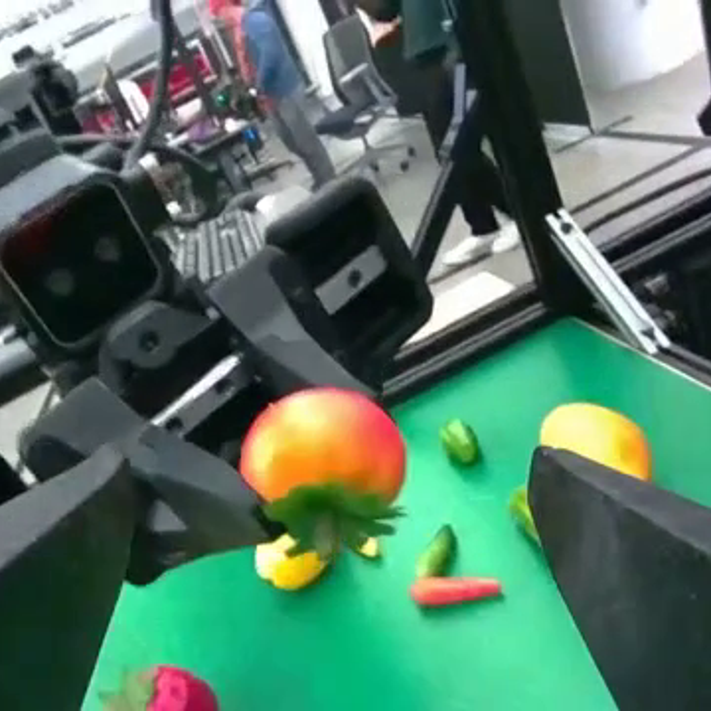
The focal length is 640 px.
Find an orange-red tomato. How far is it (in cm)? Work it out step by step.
Location: (322, 437)
Edges: (244, 443), (404, 446)
Size in pixels = √((404 − 244)² + (446 − 443)²) = 160 px
Physical size ≈ 3.3 cm
Depth = focal length × physical size / size in pixels = 640 × 3.3 / 160 = 13.2 cm
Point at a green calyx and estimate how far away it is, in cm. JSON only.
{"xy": [332, 516], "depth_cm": 12.8}
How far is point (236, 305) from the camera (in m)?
0.18
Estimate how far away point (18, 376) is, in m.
0.95
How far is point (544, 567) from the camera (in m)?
0.40
